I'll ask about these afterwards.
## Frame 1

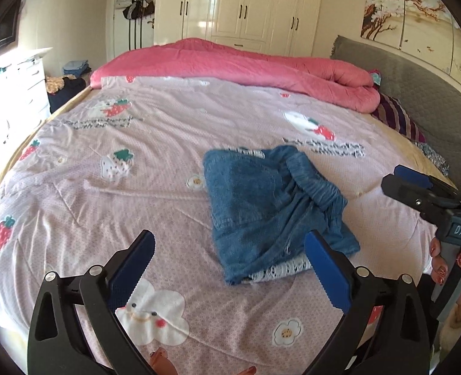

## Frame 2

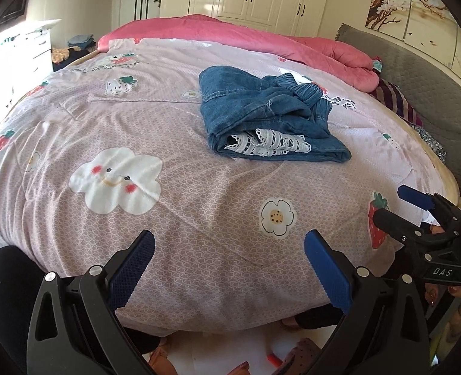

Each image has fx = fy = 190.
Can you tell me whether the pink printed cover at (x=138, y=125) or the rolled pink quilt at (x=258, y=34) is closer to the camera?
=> pink printed cover
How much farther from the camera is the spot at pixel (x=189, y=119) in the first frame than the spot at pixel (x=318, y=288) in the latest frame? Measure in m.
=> 0.261
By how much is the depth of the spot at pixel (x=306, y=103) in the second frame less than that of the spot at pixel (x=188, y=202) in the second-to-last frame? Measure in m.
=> 0.044
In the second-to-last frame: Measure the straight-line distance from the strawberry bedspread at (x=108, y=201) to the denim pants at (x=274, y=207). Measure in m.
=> 0.221
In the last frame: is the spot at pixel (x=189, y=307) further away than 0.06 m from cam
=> yes
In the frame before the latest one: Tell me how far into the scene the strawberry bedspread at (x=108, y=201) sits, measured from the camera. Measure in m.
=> 0.222
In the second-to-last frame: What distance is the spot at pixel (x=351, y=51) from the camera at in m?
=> 1.277
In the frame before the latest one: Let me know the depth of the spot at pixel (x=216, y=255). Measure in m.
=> 0.195
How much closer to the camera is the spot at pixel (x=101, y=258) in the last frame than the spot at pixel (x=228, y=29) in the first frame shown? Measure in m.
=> 1.755
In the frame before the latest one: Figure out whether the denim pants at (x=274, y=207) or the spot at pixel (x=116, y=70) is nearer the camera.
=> denim pants at (x=274, y=207)
